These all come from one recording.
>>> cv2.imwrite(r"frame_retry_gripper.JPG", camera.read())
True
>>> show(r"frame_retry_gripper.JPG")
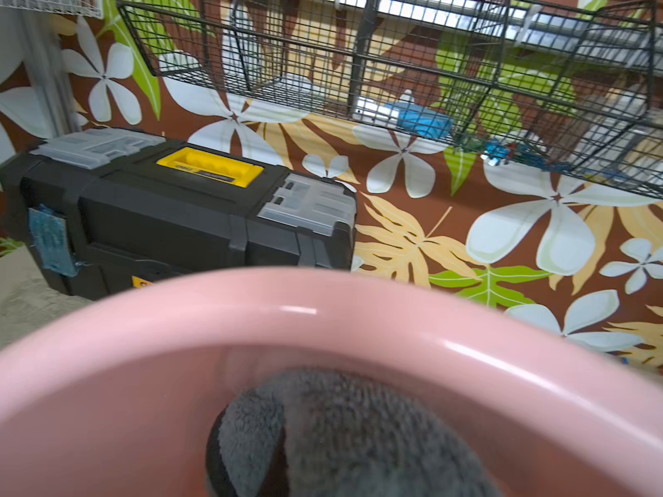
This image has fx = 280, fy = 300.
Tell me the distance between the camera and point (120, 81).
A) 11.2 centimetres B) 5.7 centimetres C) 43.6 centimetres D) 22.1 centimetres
C
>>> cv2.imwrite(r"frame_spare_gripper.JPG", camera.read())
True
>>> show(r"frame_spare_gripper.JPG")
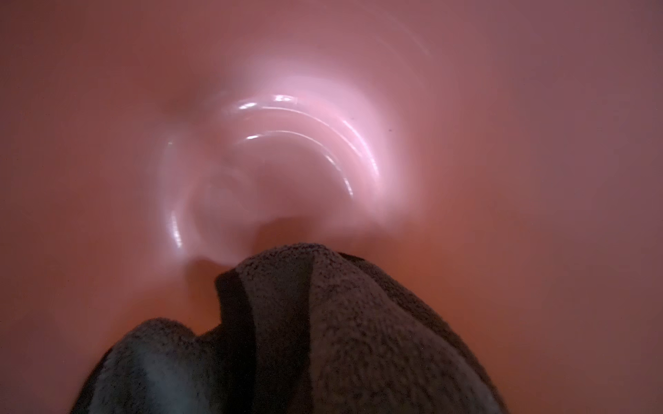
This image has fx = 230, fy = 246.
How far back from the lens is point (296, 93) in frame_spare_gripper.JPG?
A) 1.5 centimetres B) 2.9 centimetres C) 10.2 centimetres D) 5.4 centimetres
C
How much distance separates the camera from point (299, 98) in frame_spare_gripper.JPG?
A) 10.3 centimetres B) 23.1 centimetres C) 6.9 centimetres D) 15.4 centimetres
A
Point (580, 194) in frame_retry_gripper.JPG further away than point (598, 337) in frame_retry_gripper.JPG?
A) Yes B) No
B
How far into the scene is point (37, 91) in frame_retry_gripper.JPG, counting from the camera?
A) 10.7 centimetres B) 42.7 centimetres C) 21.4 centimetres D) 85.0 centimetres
B
